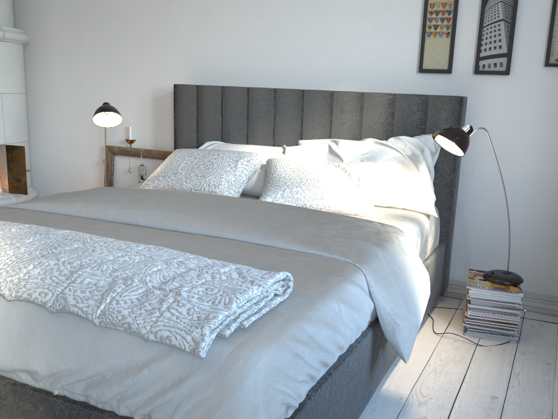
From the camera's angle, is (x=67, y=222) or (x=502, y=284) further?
(x=502, y=284)

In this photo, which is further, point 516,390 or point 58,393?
point 516,390

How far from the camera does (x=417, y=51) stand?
3033 millimetres

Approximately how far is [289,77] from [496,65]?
1119 millimetres

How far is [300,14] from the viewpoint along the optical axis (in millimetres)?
3281

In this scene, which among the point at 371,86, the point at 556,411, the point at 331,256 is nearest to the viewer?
the point at 331,256

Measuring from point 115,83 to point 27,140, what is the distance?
29.3 inches

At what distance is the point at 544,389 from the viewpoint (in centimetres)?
215

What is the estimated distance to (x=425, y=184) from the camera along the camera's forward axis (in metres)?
2.72

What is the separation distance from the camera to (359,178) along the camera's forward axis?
261 cm

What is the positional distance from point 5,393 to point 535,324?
2.30 m

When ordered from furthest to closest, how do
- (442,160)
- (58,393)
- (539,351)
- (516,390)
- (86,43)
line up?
1. (86,43)
2. (442,160)
3. (539,351)
4. (516,390)
5. (58,393)

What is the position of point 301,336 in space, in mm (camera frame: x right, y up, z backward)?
(53, -296, -1378)

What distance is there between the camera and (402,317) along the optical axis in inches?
72.2

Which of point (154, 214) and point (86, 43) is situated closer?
point (154, 214)

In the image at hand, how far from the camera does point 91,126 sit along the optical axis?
407 cm

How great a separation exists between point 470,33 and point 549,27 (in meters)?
0.36

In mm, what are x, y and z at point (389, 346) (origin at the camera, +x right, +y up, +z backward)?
(407, -501, -2149)

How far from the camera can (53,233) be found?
1735 millimetres

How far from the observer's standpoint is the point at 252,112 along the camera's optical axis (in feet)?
10.9

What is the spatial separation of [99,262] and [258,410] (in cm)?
57

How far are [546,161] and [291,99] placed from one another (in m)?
1.33

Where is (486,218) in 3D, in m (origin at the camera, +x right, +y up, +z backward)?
(1.07, -0.05, -3.01)
